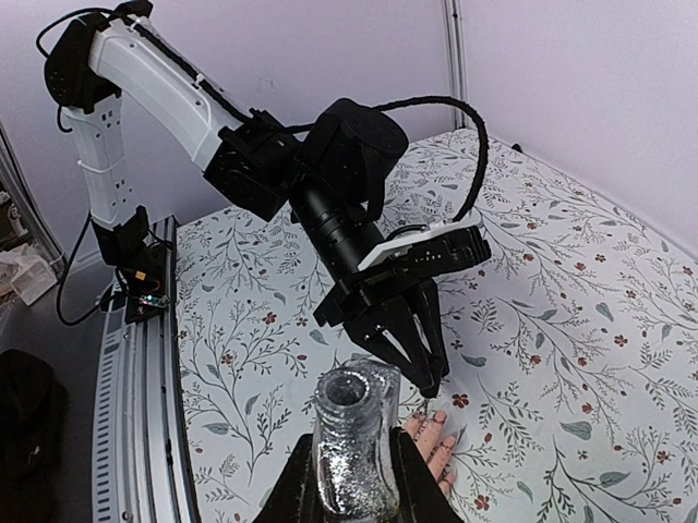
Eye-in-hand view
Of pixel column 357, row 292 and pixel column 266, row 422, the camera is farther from pixel column 266, row 422.
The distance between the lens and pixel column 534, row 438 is 282mm.
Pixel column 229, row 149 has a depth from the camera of 286mm.
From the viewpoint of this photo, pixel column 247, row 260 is 567mm away.
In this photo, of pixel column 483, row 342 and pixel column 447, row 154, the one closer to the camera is pixel column 483, row 342.
